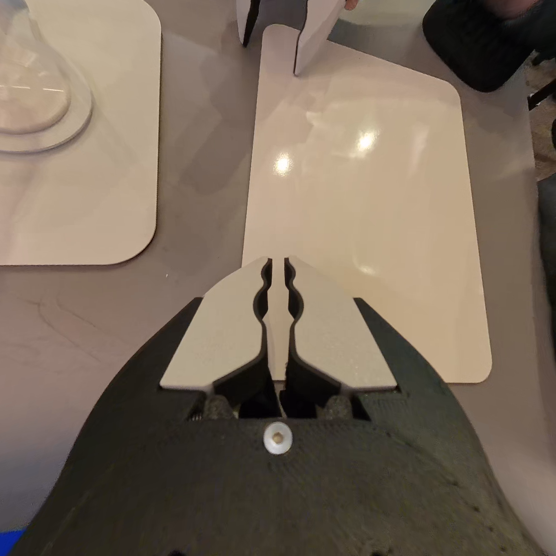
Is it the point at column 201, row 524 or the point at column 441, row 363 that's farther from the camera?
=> the point at column 441, row 363
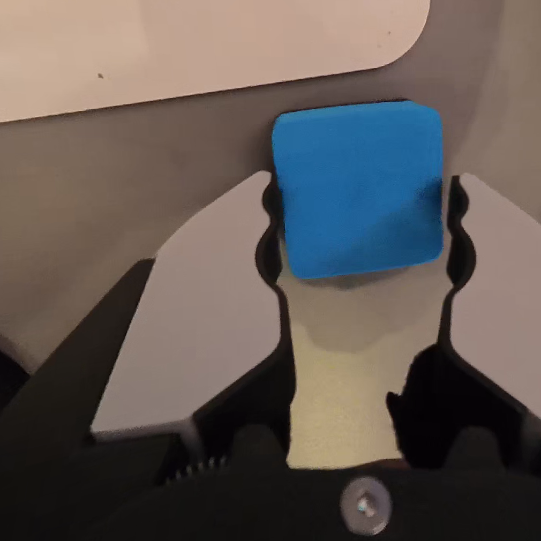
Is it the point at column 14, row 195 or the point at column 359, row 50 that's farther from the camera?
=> the point at column 14, row 195
